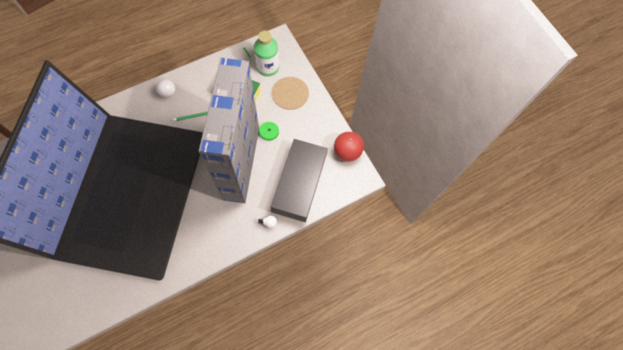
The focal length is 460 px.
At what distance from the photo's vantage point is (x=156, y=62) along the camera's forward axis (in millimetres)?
2224

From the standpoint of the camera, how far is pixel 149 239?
0.99m

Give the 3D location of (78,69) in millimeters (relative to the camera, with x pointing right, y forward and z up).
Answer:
(-1112, 2196, 506)

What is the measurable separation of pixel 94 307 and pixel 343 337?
1.11m

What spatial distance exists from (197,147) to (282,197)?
24.0 cm

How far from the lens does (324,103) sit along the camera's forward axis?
1133mm

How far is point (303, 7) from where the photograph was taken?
2.37 m

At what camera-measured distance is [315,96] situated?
113.8 centimetres

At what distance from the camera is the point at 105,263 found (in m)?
0.97

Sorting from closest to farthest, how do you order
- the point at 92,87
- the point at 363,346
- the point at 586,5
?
the point at 363,346, the point at 92,87, the point at 586,5

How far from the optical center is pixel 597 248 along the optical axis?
6.500ft

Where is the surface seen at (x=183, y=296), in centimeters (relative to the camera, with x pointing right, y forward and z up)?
(-51.5, 185.0, -49.0)

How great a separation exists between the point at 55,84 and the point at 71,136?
0.11 m

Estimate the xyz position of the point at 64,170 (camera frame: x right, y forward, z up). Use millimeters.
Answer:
(-518, 965, 9)

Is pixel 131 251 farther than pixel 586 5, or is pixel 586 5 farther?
pixel 586 5

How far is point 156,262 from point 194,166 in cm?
22.8

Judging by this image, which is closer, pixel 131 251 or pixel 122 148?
pixel 131 251

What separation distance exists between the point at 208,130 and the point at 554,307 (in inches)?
67.86

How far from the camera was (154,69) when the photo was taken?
221.1cm

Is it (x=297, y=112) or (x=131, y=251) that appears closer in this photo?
(x=131, y=251)

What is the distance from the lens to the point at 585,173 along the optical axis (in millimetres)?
2101

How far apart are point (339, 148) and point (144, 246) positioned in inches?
18.67

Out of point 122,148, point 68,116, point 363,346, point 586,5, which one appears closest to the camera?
point 68,116
